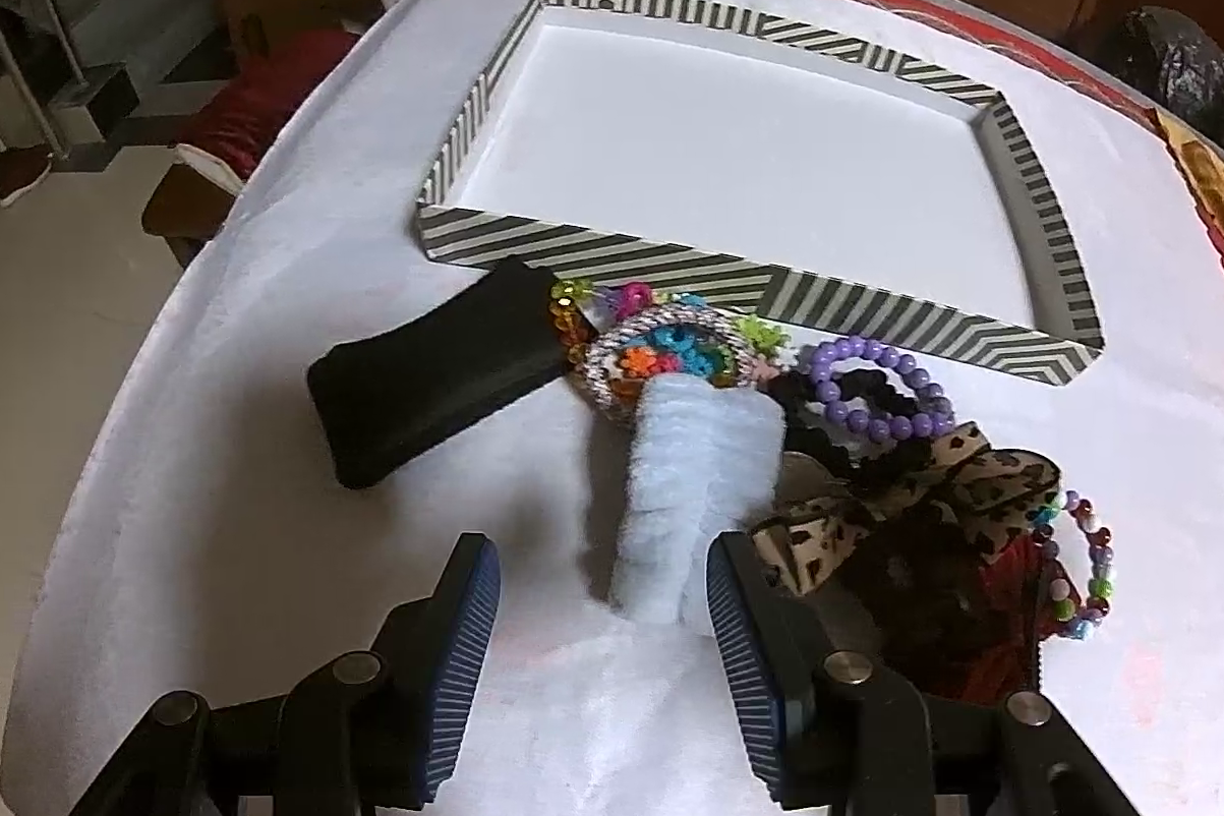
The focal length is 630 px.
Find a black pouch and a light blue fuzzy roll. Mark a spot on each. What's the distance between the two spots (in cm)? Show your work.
Black pouch: at (409, 388), depth ≈ 21.3 cm
Light blue fuzzy roll: at (703, 466), depth ≈ 19.3 cm
Difference across the image ≈ 10.3 cm
Depth difference = 21.3 - 19.3 = 2.0 cm
Straight-line distance = sqrt(difference across the image^2 + depth difference^2) = sqrt(10.3^2 + 2.0^2) = 10.5 cm
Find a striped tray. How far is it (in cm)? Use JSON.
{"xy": [1053, 351], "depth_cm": 24.1}
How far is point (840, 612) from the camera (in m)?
0.210
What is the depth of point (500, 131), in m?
0.316
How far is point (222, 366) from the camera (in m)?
0.239
